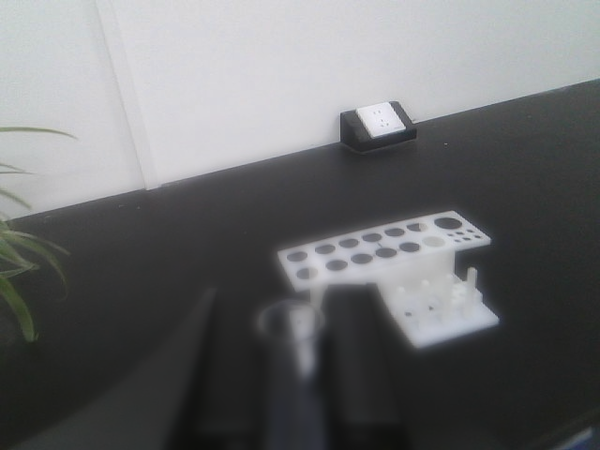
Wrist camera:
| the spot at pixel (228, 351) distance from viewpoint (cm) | 9.9 |
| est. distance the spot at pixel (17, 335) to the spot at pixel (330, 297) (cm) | 58.7 |
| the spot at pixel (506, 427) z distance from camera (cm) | 40.6 |
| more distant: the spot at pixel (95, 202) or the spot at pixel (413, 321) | spot at pixel (95, 202) |
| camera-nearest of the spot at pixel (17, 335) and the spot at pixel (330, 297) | spot at pixel (330, 297) |
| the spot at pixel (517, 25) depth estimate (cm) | 114.6 |
